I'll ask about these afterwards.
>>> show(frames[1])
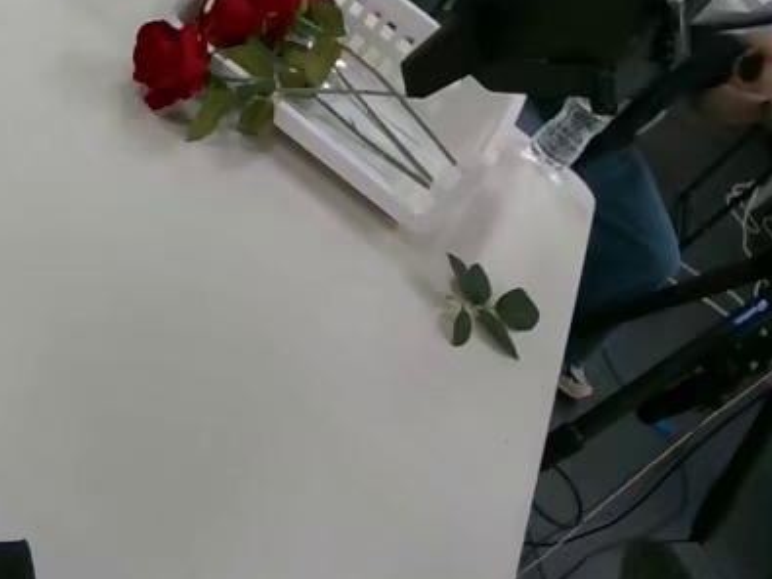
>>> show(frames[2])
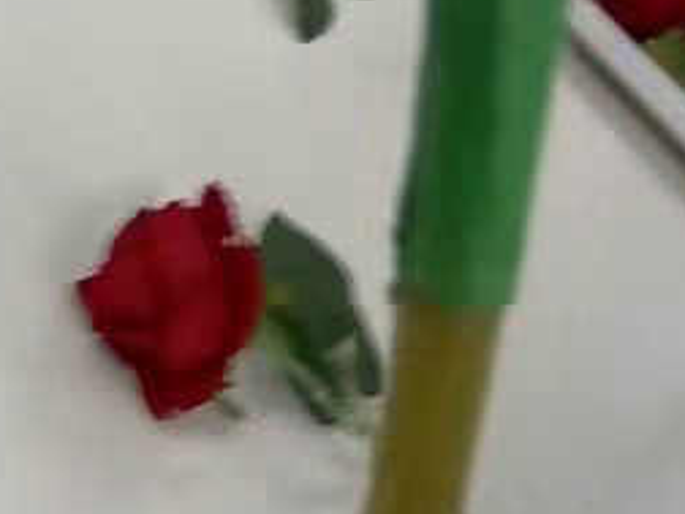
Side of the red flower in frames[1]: left.
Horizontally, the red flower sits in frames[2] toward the left.
